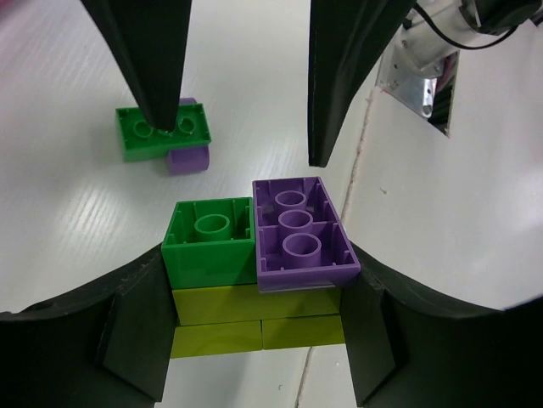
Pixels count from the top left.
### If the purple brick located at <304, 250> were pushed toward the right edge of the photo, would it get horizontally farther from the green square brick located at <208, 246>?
yes

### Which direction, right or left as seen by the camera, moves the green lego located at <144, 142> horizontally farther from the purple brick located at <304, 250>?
left

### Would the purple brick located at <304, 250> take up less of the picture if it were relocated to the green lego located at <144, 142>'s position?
yes

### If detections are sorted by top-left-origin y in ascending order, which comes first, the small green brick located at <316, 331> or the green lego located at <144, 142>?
the green lego

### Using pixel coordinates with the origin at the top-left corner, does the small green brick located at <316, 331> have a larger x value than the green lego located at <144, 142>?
yes

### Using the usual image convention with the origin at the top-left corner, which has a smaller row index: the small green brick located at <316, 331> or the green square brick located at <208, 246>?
the green square brick

